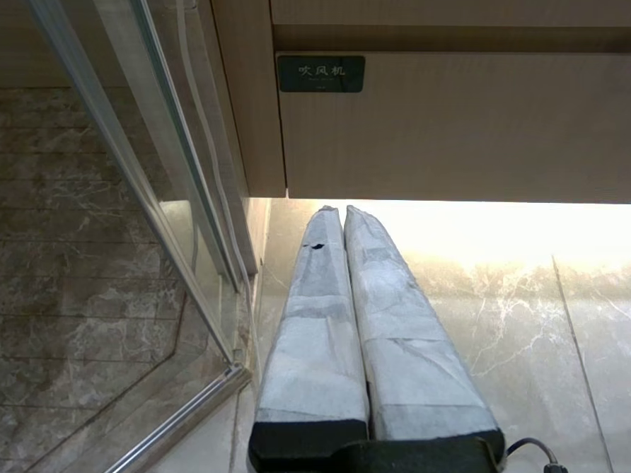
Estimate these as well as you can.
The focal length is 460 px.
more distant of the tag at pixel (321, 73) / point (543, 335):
point (543, 335)
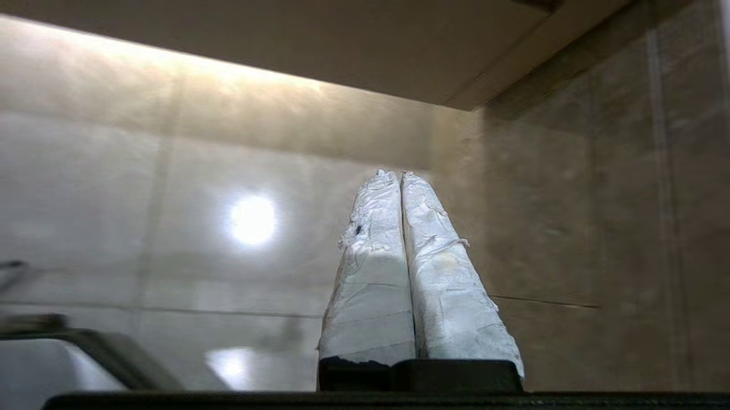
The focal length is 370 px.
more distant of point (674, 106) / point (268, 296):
point (268, 296)
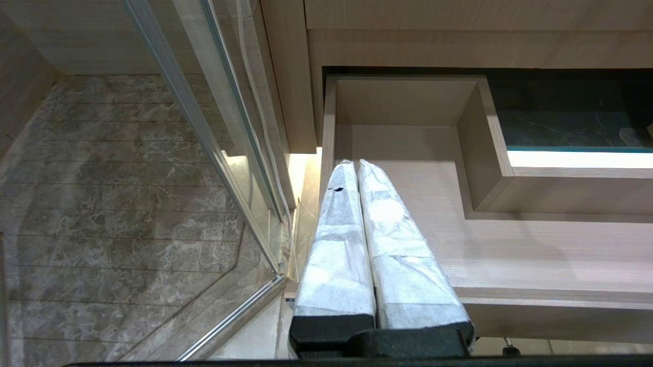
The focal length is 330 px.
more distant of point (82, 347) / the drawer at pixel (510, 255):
point (82, 347)
